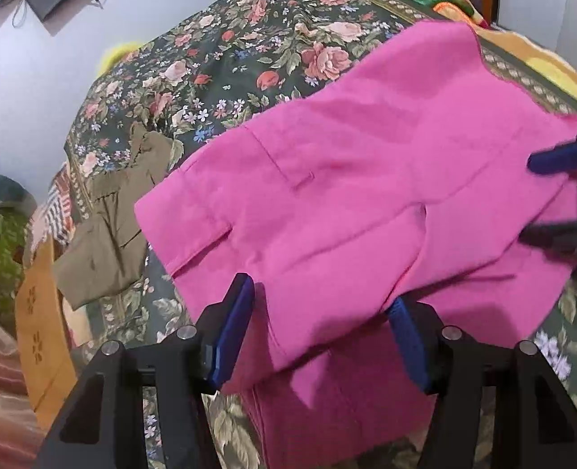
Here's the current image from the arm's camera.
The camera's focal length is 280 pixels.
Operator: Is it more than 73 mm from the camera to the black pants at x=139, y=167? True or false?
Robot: No black pants in view
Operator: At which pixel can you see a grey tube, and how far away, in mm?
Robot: No grey tube in view
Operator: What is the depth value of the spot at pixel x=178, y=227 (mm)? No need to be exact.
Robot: About 160 mm
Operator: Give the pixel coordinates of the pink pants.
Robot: x=361, y=199
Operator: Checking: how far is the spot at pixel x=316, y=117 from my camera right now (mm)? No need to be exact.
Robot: About 181 mm
